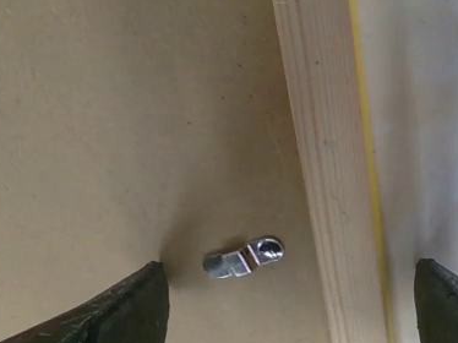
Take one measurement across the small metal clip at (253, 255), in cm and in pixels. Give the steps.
Physical size: about 2.5 cm
Opposite edges: (206, 271), (283, 246)
Size in the image = sqrt((283 - 206)^2 + (271 - 246)^2) = 81 px
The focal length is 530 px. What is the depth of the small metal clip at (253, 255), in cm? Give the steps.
Depth = focal length * physical size / size in the image = 530 * 2.5 / 81 = 16.4 cm
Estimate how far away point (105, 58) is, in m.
0.132
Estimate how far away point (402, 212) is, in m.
0.144
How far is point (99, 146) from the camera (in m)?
0.143
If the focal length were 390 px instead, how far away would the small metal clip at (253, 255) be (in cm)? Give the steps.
Depth = focal length * physical size / size in the image = 390 * 2.5 / 81 = 12.0 cm
